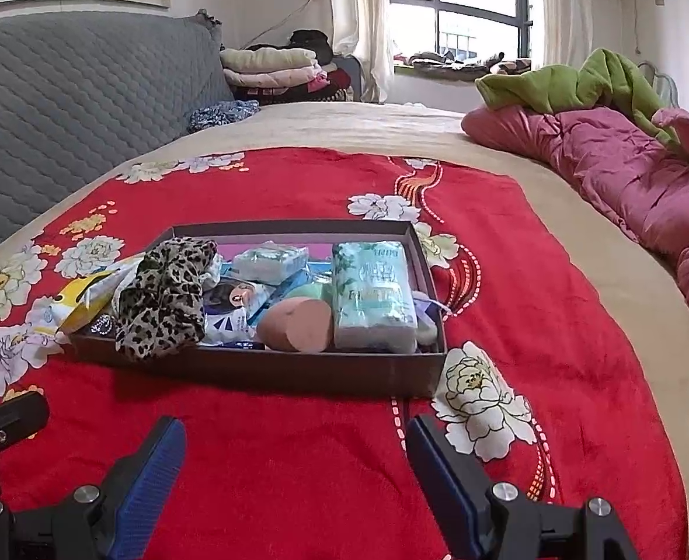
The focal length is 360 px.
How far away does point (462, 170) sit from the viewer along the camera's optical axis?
64.6cm

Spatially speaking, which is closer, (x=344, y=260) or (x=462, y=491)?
(x=462, y=491)

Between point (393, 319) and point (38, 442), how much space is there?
273 mm

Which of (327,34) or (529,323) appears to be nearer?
(529,323)

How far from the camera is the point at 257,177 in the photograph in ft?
1.979

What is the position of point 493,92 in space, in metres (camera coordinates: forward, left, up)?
(0.891, -0.449, 0.559)

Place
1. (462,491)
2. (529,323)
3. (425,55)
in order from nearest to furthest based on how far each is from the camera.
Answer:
1. (462,491)
2. (529,323)
3. (425,55)

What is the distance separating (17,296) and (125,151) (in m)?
0.749

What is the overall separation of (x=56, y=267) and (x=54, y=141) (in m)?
0.506

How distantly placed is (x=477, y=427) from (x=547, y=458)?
5.2 cm

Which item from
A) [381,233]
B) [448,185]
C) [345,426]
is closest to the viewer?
[345,426]

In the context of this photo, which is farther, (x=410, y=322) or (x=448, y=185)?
(x=448, y=185)

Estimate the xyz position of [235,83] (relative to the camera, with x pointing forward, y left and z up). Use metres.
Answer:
(1.668, 0.546, 1.085)

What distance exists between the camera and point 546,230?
0.487 m

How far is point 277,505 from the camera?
168mm

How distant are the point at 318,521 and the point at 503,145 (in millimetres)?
1068

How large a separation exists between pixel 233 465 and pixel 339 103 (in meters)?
1.762

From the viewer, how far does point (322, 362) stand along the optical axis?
0.222 meters

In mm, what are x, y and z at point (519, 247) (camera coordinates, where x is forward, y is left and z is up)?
(424, -227, 46)

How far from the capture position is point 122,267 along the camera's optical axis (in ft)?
0.872

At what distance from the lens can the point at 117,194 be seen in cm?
57.8

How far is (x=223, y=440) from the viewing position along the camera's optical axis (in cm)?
20.1

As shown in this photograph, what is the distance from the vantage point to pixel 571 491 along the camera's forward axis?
164mm
